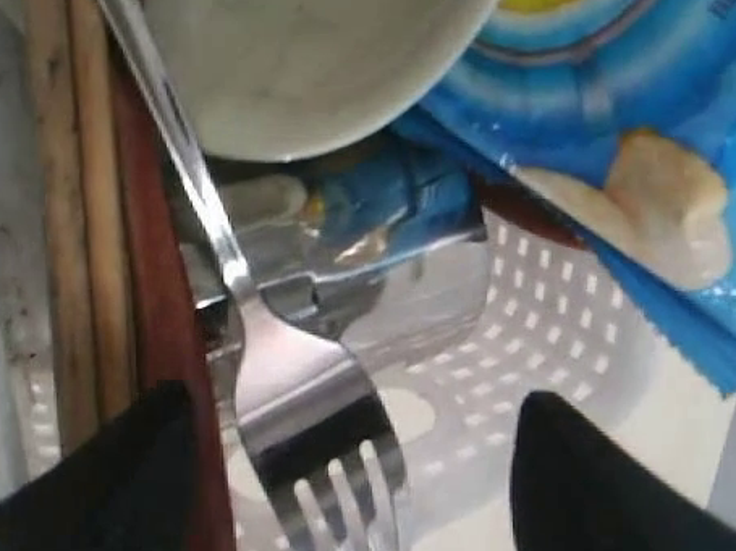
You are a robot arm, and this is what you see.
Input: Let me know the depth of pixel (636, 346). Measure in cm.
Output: 21.0 centimetres
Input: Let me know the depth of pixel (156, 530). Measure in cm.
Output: 9.8 centimetres
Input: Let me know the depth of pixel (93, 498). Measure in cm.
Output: 8.1 centimetres
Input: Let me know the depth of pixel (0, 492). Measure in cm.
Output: 22.0 centimetres
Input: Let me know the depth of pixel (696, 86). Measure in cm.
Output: 13.3 centimetres
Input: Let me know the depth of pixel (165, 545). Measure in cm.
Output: 10.3 centimetres
